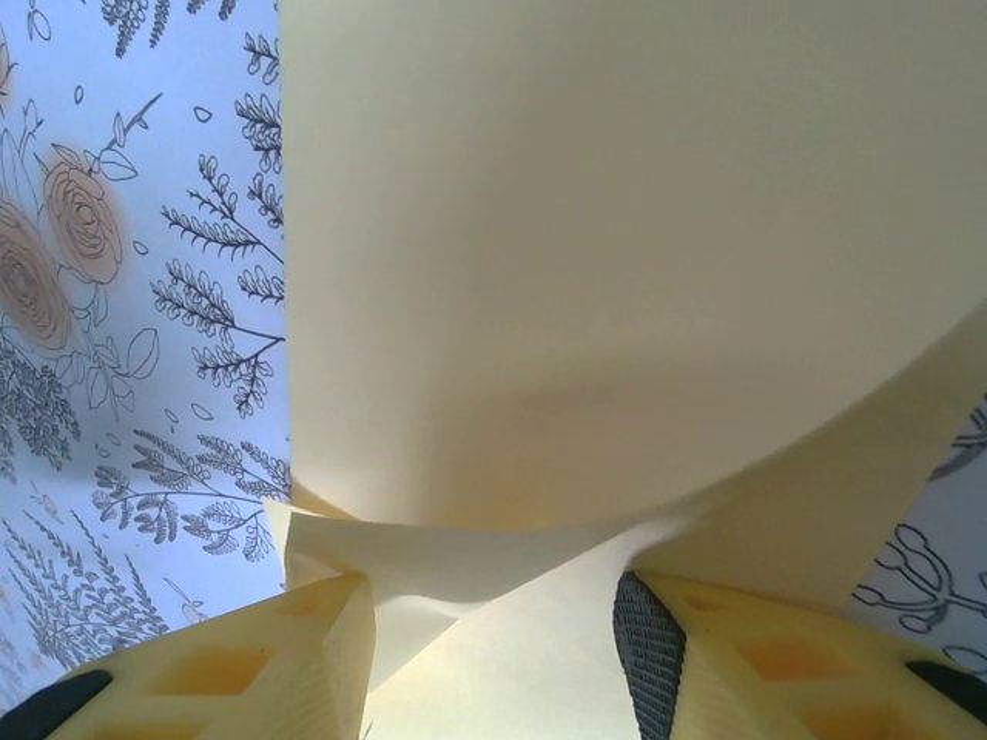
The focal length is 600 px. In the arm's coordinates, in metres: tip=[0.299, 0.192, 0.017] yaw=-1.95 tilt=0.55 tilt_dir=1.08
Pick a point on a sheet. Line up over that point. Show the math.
Sheet: at (586, 278)
Going straight down, the gripper lands at: (528, 570)
Offset right in the image ≈ 0.009 m
Offset up in the image ≈ 0.050 m
Image right, in the arm's axes = (cos(yaw), sin(yaw)) = (cos(-1.95), sin(-1.95)) = (-0.370, -0.929)
Image up, in the arm's axes = (-sin(yaw), cos(yaw)) = (0.929, -0.370)
Move = offset right · image right + offset up · image up = 0.009 · (-0.370, -0.929) + 0.050 · (0.929, -0.370) = (0.043, -0.027) m
Goal = tip + move = (0.299, 0.192) + (0.043, -0.027) = (0.342, 0.165) m
Distance to move = √(0.043² + (-0.027)²) = 0.051 m
Lined up already (within 0.02 m)? 0.051 ≥ 0.02, so no
